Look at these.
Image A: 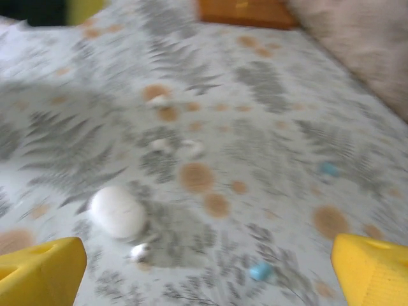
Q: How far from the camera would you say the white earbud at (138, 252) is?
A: 0.236 meters
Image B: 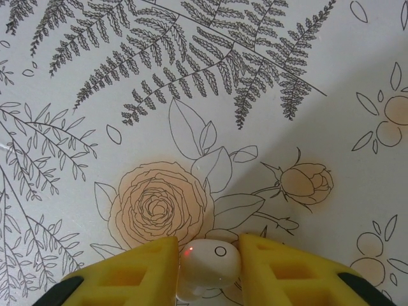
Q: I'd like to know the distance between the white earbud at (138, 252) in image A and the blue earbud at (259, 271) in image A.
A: 0.120 meters
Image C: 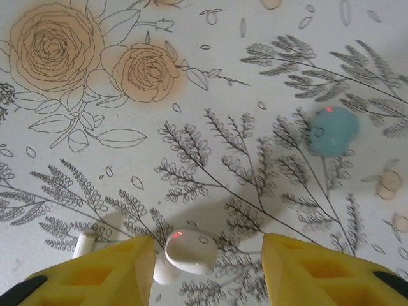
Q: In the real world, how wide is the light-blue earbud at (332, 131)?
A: 0.016 meters
